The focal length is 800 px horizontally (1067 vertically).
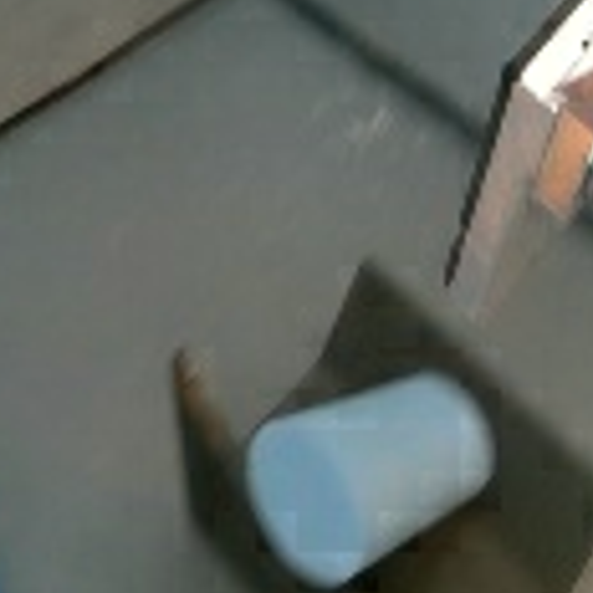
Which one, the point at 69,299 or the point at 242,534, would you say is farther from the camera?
the point at 69,299

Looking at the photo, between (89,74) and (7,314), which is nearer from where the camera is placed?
(7,314)

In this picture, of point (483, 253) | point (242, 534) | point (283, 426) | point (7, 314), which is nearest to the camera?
point (483, 253)

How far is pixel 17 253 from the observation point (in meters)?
0.39

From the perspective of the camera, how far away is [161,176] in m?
0.42

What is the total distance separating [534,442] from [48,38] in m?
0.30

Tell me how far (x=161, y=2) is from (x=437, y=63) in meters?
0.17

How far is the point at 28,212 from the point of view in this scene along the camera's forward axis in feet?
1.33

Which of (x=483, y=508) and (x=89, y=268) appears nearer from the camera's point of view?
(x=483, y=508)

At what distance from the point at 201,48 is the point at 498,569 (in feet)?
0.94

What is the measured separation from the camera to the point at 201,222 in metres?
0.40

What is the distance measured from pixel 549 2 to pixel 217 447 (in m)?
0.27

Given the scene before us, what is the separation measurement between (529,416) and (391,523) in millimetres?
87

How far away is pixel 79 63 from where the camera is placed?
1.481 feet

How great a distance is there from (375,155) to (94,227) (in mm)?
152

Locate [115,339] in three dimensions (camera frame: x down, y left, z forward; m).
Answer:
(0.015, 0.084, 0.364)

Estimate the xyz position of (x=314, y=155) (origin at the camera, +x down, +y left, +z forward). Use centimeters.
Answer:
(-5.7, -0.9, 43.3)

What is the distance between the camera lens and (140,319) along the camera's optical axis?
371 millimetres

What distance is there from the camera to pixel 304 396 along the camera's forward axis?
13.56 inches

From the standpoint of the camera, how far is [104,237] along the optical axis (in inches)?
15.61

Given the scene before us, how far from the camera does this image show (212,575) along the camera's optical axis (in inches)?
12.18

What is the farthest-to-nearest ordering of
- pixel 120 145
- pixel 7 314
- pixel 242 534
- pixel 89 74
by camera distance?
pixel 89 74, pixel 120 145, pixel 7 314, pixel 242 534

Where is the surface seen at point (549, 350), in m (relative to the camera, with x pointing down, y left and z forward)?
(0.018, -0.113, 0.370)
